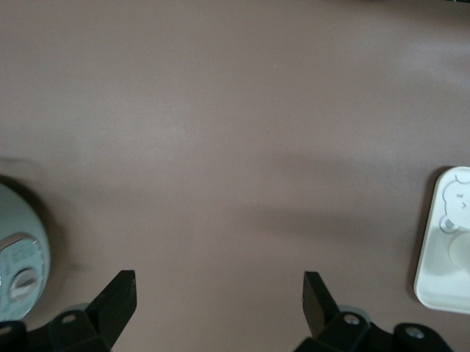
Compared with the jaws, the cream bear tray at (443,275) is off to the right.
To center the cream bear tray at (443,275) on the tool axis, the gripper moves 0.329 m right and 0.111 m down.
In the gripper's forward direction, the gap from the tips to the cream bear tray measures 0.265 m.
